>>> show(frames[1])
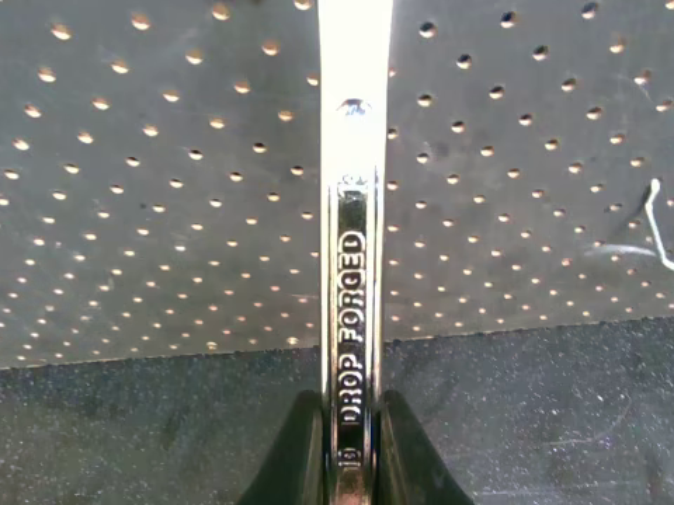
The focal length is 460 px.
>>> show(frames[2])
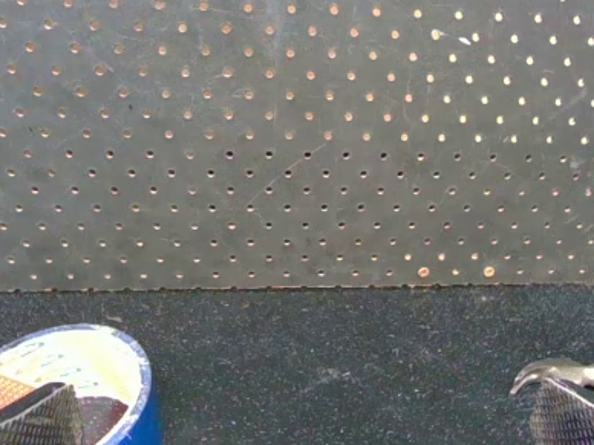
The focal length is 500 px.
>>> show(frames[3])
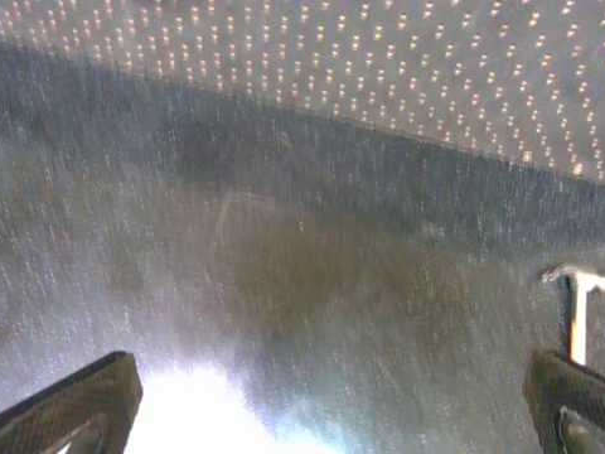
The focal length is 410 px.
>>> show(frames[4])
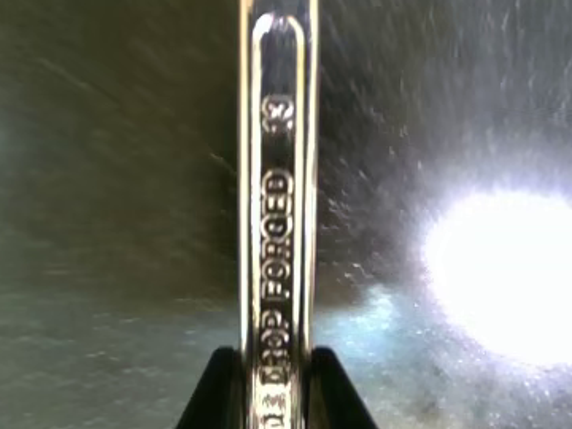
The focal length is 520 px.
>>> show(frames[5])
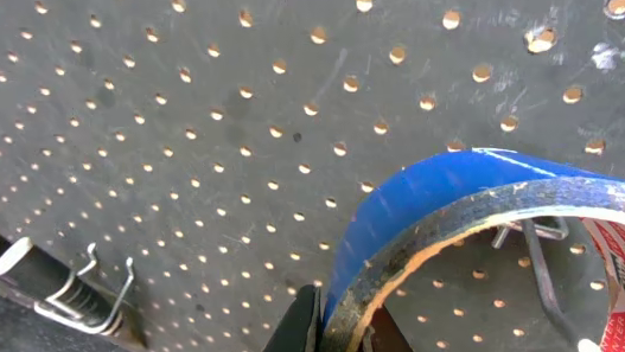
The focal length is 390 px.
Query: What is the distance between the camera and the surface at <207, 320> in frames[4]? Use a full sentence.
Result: The surface at <207, 320> in frames[4] is at a depth of 140 millimeters.
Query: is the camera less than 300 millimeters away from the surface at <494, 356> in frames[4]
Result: yes
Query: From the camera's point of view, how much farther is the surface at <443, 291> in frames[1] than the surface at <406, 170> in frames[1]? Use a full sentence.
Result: Along the optical axis, the surface at <443, 291> in frames[1] is offset behind the surface at <406, 170> in frames[1] by 65 millimeters.
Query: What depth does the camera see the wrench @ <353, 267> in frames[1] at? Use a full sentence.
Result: Looking through the camera, the wrench @ <353, 267> in frames[1] is about 79 millimeters away.
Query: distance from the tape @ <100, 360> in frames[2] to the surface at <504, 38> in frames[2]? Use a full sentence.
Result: A string stretched from the tape @ <100, 360> in frames[2] to the surface at <504, 38> in frames[2] would measure 299 millimeters.
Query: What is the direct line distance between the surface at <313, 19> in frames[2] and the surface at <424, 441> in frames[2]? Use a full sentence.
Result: The straight-line distance between the surface at <313, 19> in frames[2] and the surface at <424, 441> in frames[2] is 246 millimeters.
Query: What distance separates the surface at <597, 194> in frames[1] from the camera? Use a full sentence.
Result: The surface at <597, 194> in frames[1] is at a depth of 203 millimeters.
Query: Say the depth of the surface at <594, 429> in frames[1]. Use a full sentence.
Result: From the lens, the surface at <594, 429> in frames[1] is about 251 millimeters away.
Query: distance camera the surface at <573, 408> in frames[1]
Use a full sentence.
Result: The camera depth at the surface at <573, 408> in frames[1] is 259 millimeters.
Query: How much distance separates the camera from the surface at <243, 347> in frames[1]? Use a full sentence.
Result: The surface at <243, 347> in frames[1] sits 297 millimeters from the camera.
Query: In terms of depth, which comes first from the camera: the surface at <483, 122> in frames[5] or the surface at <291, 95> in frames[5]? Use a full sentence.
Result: Between the surface at <291, 95> in frames[5] and the surface at <483, 122> in frames[5], the nearer to the camera turns out to be the surface at <483, 122> in frames[5].
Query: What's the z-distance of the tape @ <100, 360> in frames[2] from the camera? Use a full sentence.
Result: From the lens, the tape @ <100, 360> in frames[2] is about 264 millimeters away.
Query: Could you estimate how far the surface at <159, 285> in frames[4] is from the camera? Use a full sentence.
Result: Seen from the camera, the surface at <159, 285> in frames[4] lies at a depth of 139 millimeters.
